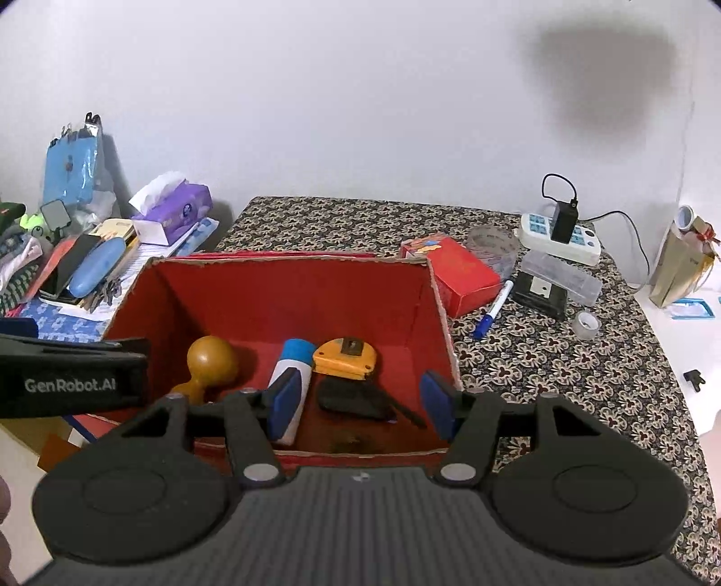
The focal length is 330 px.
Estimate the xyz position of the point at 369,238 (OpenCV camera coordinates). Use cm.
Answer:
(1.3, -9.3, 57.5)

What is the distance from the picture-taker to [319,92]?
54.8 cm

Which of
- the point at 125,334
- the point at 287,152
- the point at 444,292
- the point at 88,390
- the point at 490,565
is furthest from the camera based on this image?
the point at 287,152

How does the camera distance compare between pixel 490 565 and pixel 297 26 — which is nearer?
pixel 490 565

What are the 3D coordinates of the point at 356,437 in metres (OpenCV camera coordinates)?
(-0.006, 0.141, 0.309)

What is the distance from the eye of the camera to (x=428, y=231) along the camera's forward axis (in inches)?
23.47

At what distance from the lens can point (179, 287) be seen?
330 mm

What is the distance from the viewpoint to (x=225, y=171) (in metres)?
0.664

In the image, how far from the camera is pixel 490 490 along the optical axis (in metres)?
0.052

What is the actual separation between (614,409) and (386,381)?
0.975 feet

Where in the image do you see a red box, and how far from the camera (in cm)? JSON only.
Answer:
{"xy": [289, 298], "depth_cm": 34.2}

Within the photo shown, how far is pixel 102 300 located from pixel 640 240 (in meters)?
1.220

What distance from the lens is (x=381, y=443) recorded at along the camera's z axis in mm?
304

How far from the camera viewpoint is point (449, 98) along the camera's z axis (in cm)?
53.7

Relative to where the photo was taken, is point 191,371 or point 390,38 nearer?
point 191,371

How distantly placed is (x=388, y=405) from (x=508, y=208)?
0.544m

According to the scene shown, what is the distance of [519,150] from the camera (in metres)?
0.584

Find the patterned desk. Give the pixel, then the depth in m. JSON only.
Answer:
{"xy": [563, 361], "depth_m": 0.378}

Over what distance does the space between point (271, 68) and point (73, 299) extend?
55.7 centimetres
